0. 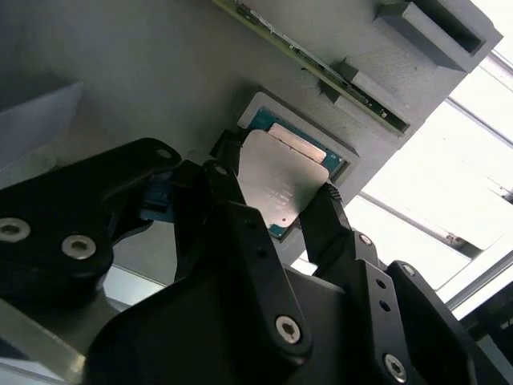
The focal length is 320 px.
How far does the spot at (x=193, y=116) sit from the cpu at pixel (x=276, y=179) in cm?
4.9 cm.
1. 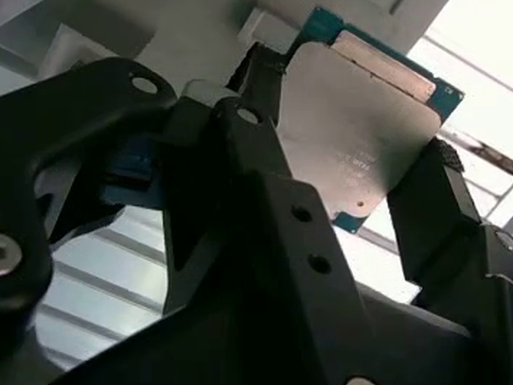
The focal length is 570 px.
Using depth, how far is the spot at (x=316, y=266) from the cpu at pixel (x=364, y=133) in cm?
7.2 cm.
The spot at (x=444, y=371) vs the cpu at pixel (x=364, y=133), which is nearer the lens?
The spot at (x=444, y=371).
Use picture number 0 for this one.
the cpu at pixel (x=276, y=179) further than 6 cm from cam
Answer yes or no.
Yes.
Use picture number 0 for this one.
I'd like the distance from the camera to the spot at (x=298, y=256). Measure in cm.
19.1 cm.
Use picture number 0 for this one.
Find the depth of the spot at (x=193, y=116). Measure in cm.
14.9 cm.
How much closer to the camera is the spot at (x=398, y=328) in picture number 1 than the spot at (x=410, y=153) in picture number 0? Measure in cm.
7.7 cm.
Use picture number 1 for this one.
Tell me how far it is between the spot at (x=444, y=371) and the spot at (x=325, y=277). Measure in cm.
2.4 cm.
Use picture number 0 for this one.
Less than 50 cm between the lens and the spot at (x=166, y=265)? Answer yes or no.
Yes.
